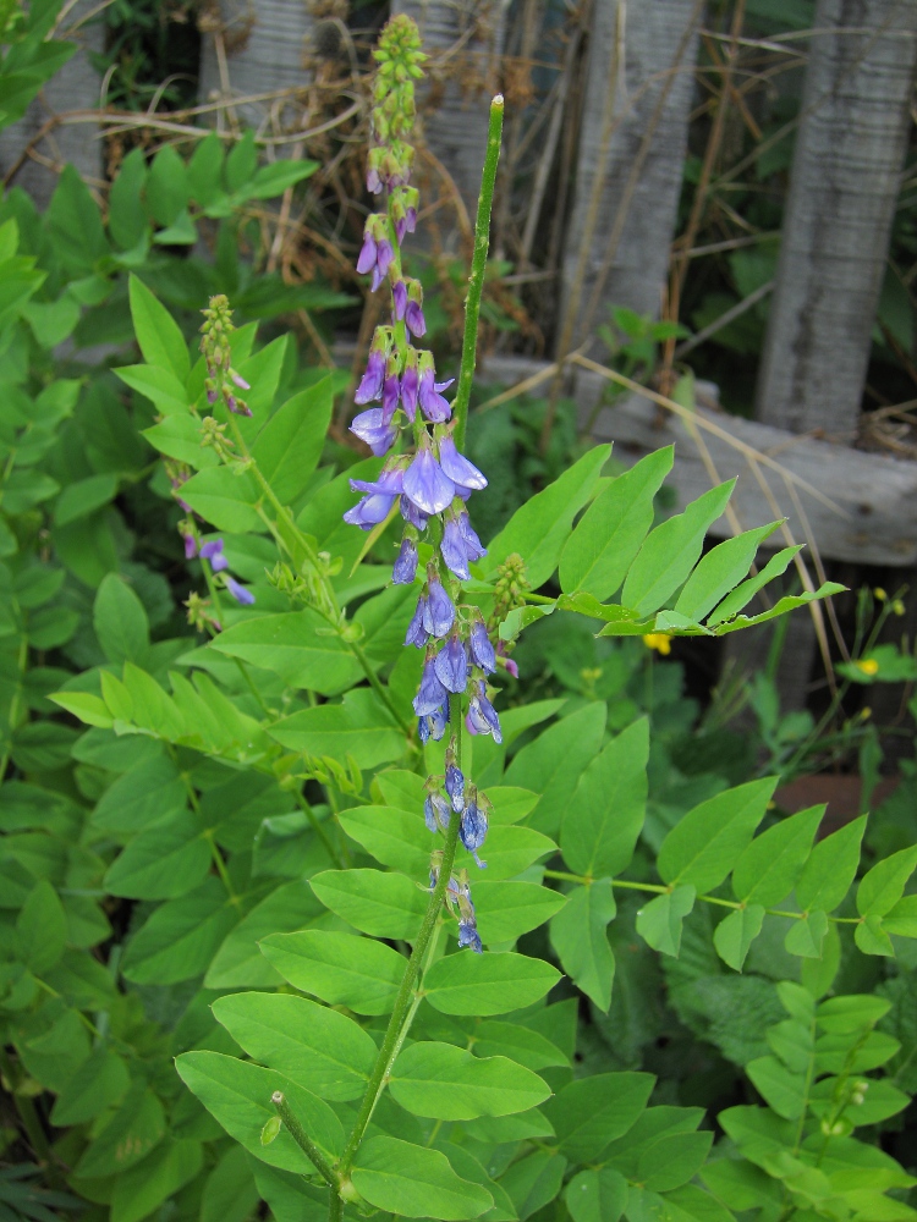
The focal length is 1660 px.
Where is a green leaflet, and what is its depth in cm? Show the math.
Position in the image: (256, 1107)
Opposite edges: (176, 1057), (338, 1154)
Span in the image = √((338 - 176)² + (1154 - 1057)²) = 189 px
Actual span ≈ 4.2 cm
Distance = focal length · actual span / span in the image = 1660 · 4.2 / 189 = 36.9 cm
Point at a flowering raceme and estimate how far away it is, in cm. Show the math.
Position in the image: (424, 472)
Opposite edges: (388, 25), (476, 948)
Span in the image = √((476 - 388)² + (948 - 25)²) = 927 px
Actual span ≈ 20.1 cm
Distance = focal length · actual span / span in the image = 1660 · 20.1 / 927 = 36.0 cm
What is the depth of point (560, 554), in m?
0.41
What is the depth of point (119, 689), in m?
0.46
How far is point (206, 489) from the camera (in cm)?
44.9
